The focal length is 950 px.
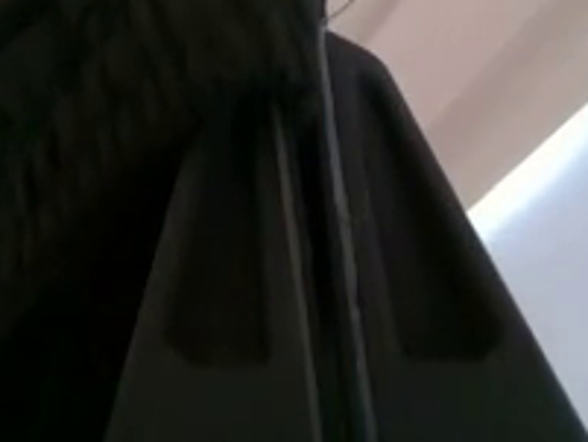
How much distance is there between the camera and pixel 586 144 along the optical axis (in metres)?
1.00

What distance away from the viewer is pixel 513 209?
3.530 feet

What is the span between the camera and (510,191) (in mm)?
1082

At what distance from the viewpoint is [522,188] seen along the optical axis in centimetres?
107.0

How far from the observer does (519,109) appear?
1.04m

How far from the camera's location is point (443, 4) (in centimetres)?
91.8

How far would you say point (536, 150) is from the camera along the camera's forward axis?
1.08 metres

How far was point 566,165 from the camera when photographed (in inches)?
40.23
